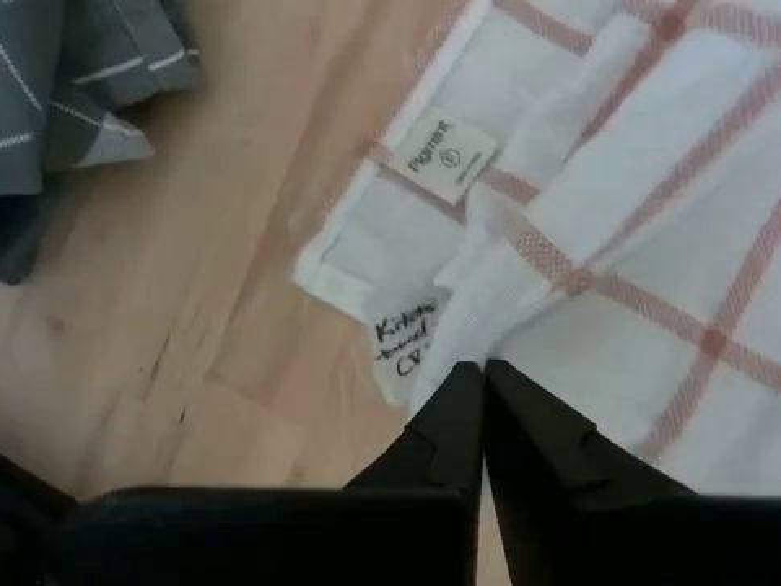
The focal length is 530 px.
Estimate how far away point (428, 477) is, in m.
0.061
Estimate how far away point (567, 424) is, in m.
0.075
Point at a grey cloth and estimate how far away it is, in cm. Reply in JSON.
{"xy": [17, 70], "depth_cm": 14.4}
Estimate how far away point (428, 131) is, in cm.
18.3
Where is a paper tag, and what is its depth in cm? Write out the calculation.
Location: (443, 153)
Endpoints: (411, 132), (477, 176)
Size in the image = √((477 - 411)² + (176 - 132)²) = 79 px
True size ≈ 2.8 cm
Distance from the camera = focal length · true size / size in the image = 530 · 2.8 / 79 = 18.8 cm
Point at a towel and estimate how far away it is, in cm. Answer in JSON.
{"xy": [682, 267], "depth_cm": 16.1}
